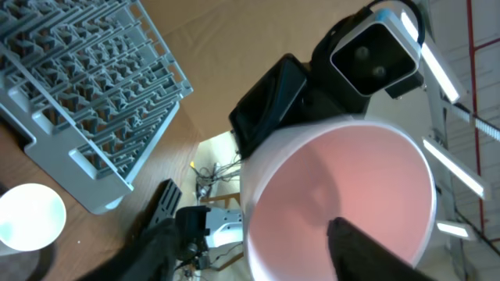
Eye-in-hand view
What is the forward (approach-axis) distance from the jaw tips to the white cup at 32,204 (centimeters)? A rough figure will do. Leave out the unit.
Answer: 16
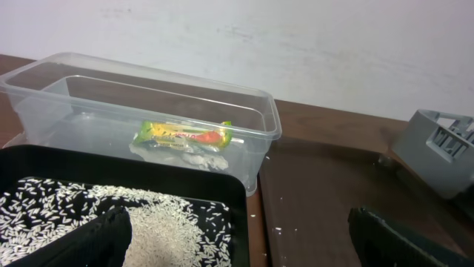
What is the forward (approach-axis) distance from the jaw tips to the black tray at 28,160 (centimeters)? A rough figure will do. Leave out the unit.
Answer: 16
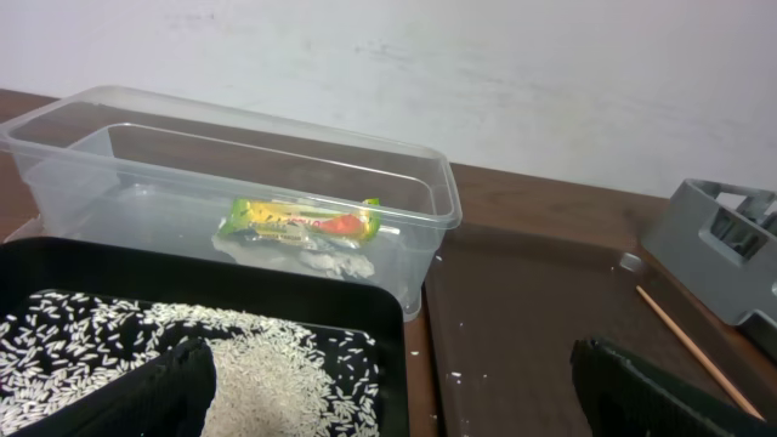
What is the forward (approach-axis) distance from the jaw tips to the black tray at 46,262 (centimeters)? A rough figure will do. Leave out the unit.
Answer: 16
